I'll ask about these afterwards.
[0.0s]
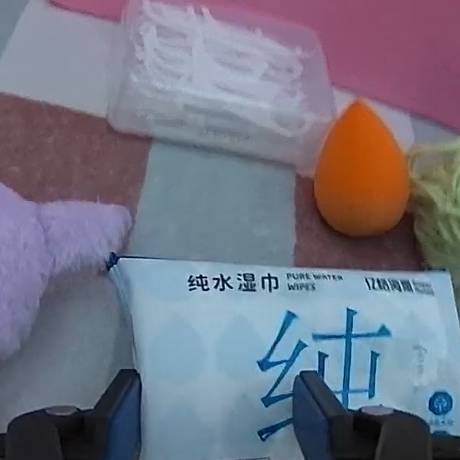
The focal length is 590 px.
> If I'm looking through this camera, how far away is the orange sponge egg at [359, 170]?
22.0 centimeters
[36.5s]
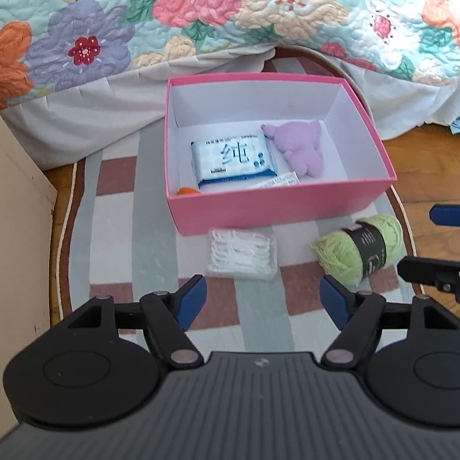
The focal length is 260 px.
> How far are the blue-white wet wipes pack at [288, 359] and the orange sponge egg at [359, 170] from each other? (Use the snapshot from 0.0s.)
9.0 centimeters
